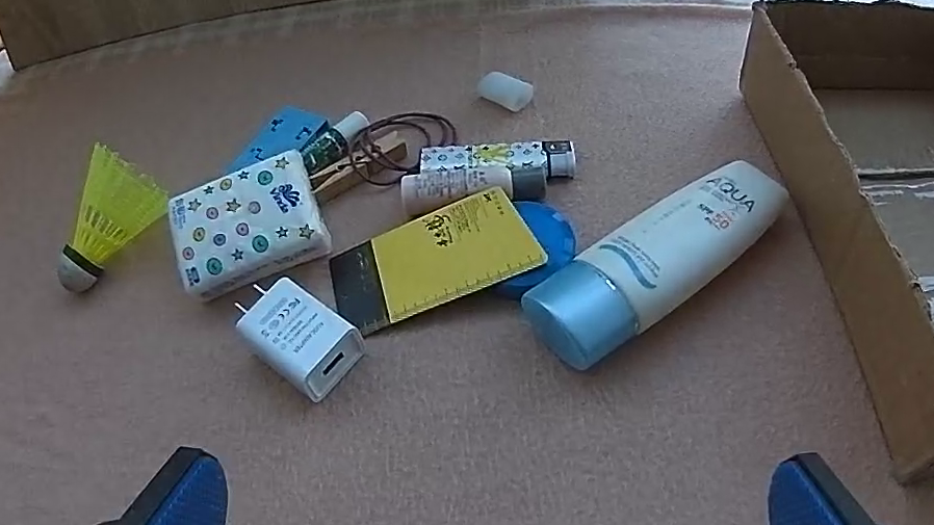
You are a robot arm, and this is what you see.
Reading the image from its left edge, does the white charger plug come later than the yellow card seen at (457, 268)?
No.
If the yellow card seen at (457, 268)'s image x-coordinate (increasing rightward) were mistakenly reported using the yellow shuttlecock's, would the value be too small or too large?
Too small.
